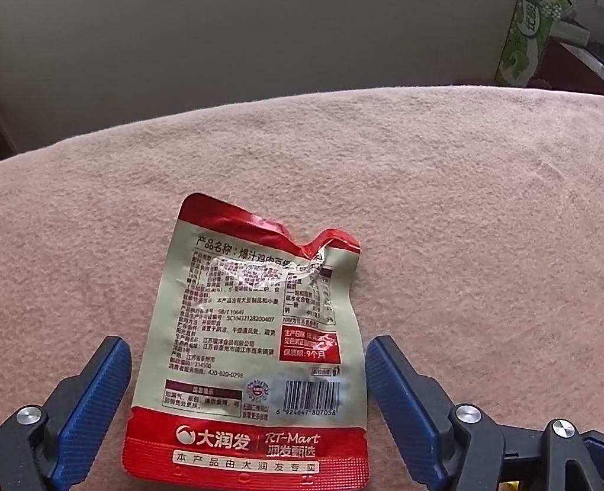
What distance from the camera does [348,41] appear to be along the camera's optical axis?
613mm

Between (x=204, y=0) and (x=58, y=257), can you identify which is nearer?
(x=58, y=257)

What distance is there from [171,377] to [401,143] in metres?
0.16

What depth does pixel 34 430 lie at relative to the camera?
2.26 inches

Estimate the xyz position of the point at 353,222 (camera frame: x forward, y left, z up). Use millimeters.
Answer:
(158, -23, 10)

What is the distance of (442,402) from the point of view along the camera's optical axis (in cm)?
8.3

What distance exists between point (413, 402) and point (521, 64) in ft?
2.96

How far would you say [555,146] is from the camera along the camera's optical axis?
210 millimetres

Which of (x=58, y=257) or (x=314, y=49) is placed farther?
(x=314, y=49)

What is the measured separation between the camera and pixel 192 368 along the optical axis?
0.11 meters

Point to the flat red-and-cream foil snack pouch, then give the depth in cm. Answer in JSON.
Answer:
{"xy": [256, 353], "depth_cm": 11.1}

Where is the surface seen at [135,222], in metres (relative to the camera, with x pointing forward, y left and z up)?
(0.150, 0.074, 0.010)

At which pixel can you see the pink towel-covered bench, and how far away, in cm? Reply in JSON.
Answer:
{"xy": [492, 216], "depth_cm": 16.7}

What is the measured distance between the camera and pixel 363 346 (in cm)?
12.5

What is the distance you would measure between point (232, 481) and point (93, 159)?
0.17m

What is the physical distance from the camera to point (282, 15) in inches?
21.14

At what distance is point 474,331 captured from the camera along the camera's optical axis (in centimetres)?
13.1

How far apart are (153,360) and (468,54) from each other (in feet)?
2.89

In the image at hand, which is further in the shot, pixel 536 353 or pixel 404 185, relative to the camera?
pixel 404 185
